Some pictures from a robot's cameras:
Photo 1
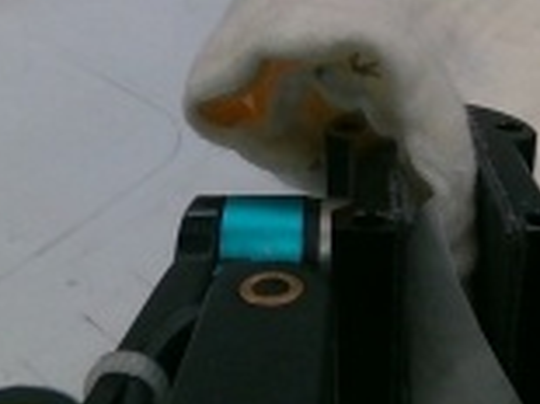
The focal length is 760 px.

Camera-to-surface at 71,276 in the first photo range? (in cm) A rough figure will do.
24cm

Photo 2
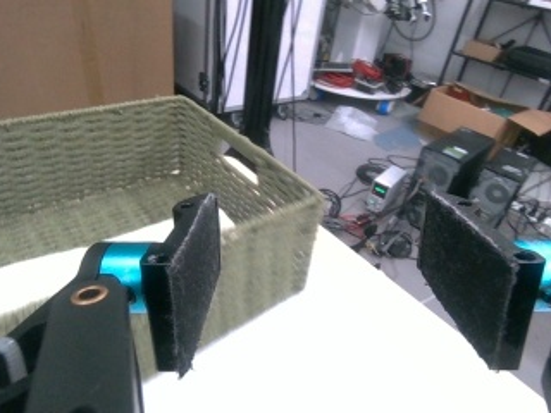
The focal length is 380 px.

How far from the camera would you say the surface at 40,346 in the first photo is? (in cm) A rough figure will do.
22cm

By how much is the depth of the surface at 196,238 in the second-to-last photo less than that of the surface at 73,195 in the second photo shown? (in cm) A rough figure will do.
36cm

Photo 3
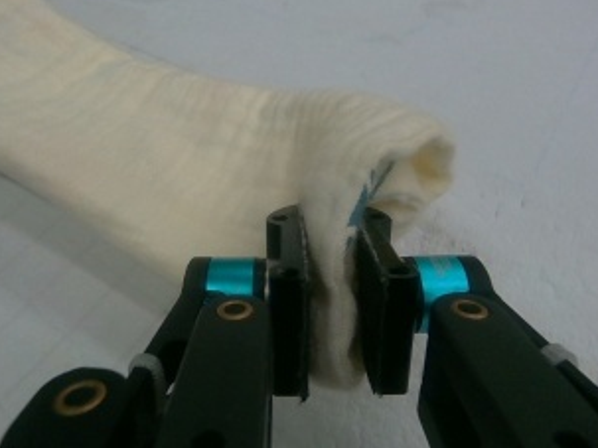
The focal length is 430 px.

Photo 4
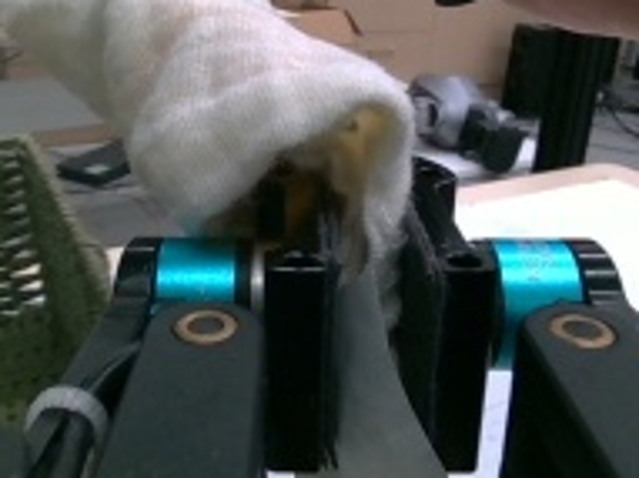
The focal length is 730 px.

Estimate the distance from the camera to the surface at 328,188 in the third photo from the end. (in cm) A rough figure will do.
185cm

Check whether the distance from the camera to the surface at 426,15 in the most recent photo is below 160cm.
no

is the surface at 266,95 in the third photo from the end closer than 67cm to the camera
no

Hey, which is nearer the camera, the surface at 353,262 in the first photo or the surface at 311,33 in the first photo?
the surface at 353,262 in the first photo

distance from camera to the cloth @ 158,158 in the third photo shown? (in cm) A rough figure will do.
15cm

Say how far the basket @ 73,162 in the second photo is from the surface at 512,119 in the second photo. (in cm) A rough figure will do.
235cm

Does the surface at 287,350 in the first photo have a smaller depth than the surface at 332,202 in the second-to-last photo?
yes

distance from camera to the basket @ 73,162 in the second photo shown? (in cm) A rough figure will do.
43cm

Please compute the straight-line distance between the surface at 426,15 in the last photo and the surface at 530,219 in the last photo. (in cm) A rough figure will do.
286cm

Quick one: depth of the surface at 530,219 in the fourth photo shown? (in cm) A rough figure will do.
66cm

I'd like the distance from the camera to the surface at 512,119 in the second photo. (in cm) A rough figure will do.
211cm

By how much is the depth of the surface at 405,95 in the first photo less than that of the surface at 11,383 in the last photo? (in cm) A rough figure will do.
29cm

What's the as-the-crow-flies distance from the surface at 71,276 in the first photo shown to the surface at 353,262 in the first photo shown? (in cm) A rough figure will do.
17cm

